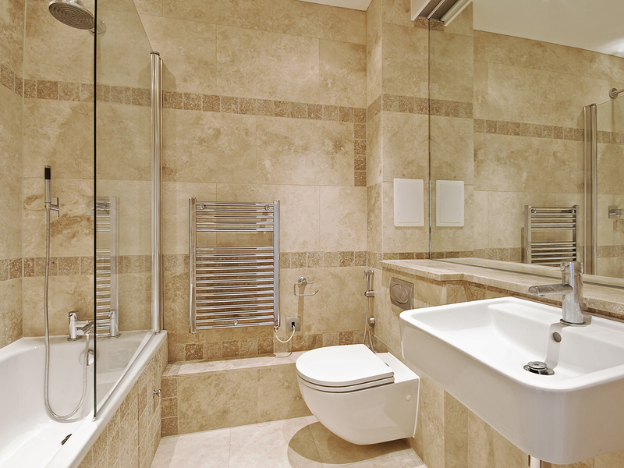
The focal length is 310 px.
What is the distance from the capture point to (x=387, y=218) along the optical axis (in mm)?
1889

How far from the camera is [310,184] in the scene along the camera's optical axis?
6.71ft

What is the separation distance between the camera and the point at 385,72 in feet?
6.22

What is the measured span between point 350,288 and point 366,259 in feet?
0.74

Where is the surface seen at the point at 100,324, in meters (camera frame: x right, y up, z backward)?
(-0.64, -0.27, -0.95)

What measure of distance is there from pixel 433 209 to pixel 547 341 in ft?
3.85

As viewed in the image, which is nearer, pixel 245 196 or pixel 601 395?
pixel 601 395

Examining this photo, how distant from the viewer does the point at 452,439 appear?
54.0 inches

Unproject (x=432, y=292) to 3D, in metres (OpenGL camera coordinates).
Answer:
(0.56, -0.27, -1.45)

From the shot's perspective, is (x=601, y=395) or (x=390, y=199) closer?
(x=601, y=395)

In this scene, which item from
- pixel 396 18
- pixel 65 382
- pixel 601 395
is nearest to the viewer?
pixel 601 395

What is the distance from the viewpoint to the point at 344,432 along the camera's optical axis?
143cm

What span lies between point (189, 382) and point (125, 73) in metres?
1.54

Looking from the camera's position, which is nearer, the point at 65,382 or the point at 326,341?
the point at 65,382

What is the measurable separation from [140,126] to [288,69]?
1.02 meters

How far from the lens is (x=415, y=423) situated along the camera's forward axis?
158 cm

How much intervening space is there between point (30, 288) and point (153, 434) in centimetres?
102

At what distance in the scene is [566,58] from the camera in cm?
113

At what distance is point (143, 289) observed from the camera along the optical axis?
4.93 ft

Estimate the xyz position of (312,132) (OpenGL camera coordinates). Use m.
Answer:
(0.00, 0.66, -2.05)

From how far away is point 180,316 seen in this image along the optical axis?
187cm

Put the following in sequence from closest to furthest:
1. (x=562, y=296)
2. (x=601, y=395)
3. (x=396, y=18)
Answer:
(x=601, y=395), (x=562, y=296), (x=396, y=18)

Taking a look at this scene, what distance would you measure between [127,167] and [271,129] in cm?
96
